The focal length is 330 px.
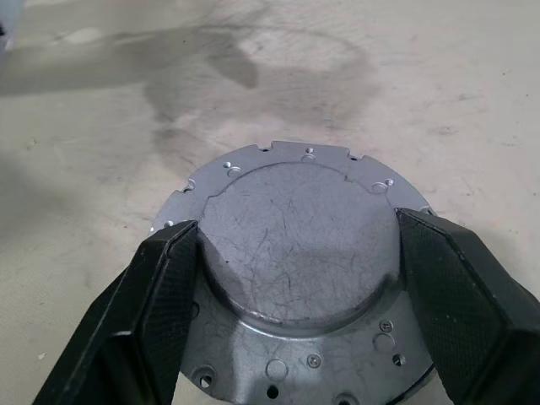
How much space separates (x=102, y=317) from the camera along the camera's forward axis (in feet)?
0.197

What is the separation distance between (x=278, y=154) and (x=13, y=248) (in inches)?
4.64

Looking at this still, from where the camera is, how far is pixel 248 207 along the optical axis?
4.06 inches

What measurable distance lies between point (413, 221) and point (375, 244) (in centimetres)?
1.2

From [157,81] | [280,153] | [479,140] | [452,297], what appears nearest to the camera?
[452,297]

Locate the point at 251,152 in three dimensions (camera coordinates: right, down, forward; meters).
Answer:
(-0.005, -0.018, 0.123)

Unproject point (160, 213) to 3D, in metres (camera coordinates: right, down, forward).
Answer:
(-0.034, 0.004, 0.109)

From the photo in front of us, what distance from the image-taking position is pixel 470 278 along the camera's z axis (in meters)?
0.064

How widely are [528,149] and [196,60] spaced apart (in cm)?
19.9

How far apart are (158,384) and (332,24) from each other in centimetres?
25.5

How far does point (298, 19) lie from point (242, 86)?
9.0 cm

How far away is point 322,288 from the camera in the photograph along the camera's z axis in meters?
0.087

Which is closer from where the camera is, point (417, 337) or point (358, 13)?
point (417, 337)

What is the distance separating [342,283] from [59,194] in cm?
14.0

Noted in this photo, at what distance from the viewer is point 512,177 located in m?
0.145

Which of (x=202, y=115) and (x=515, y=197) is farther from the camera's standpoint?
(x=202, y=115)

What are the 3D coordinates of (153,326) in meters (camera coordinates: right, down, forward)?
(-0.021, 0.024, 0.063)

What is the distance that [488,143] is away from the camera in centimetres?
15.9

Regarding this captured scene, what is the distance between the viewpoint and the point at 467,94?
0.598 feet

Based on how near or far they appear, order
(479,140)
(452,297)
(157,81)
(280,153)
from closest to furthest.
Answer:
(452,297), (280,153), (479,140), (157,81)

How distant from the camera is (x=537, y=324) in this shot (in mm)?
55

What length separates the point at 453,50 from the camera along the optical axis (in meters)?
0.211

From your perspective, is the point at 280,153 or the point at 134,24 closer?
the point at 280,153
